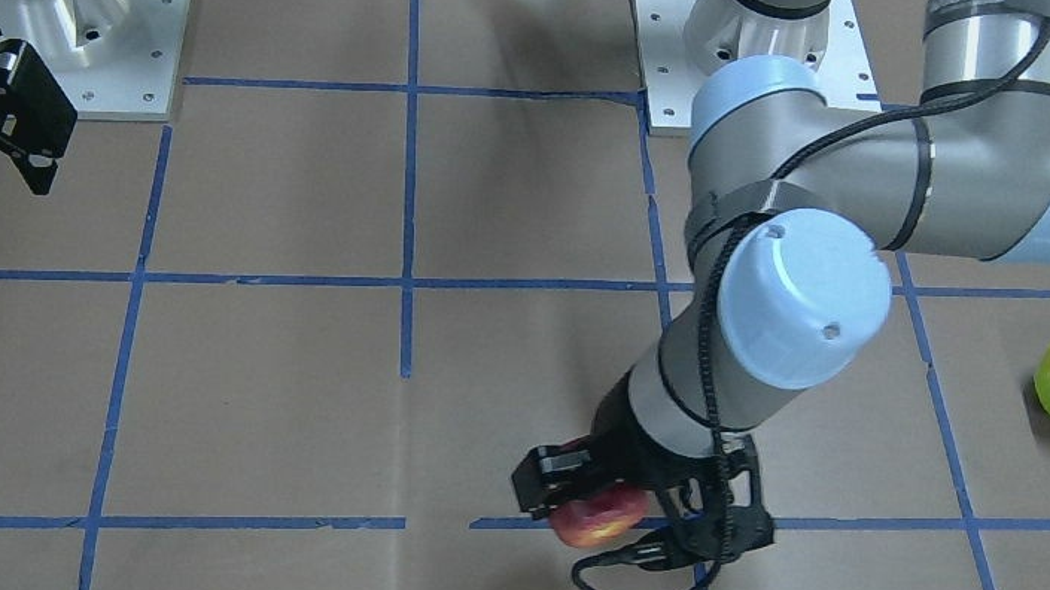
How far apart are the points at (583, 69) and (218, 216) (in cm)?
41.6
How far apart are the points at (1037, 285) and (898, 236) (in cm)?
53.6
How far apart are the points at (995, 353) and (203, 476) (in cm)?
72.3
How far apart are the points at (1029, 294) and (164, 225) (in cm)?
83.2
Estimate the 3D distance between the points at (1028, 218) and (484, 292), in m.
0.510
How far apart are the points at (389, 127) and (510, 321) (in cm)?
26.0
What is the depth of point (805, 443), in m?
0.908
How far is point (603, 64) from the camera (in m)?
1.124
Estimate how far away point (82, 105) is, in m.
1.046
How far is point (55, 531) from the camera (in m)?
0.836
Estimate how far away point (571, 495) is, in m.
0.700
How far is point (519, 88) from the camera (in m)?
1.100
